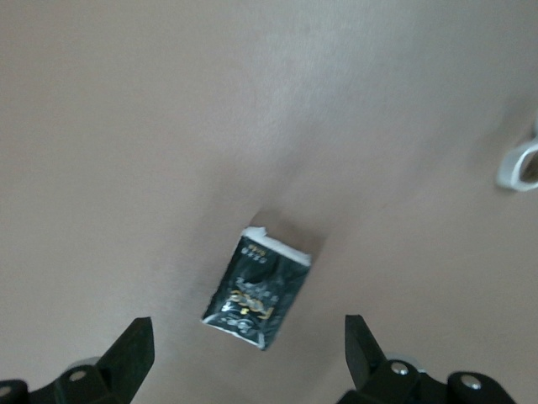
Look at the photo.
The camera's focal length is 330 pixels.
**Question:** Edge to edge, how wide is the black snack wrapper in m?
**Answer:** Roughly 0.051 m

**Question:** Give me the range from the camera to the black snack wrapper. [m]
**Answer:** Roughly 0.221 m

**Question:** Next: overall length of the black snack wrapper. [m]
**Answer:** Roughly 0.074 m

